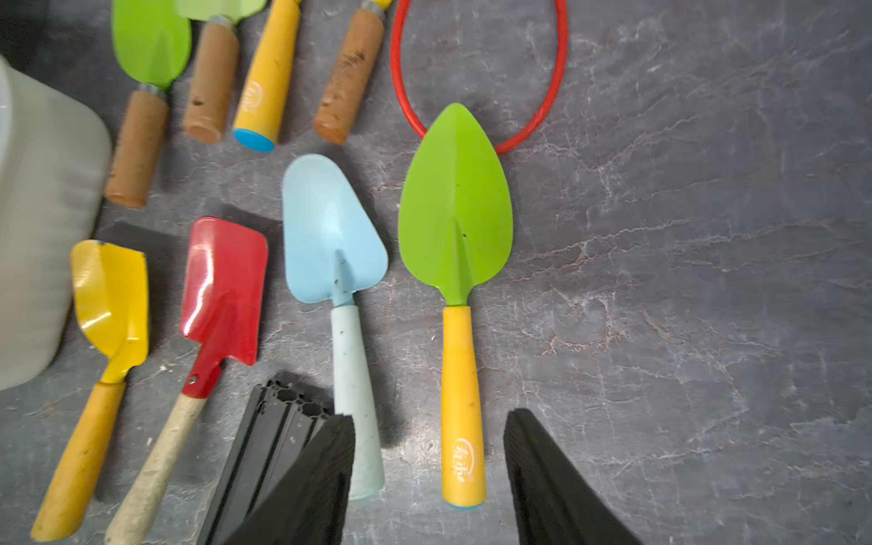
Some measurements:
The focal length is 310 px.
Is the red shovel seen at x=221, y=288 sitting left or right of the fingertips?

left

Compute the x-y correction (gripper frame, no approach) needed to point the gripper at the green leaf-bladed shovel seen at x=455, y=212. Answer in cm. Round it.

right: 2, then up: 3

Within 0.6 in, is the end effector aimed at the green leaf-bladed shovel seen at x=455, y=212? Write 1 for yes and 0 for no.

0

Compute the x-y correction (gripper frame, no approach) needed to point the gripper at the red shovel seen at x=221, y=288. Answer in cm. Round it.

left: 16, then down: 3

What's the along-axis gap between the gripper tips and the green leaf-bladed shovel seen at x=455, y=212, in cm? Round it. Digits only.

13

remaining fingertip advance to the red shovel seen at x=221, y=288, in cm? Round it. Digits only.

13

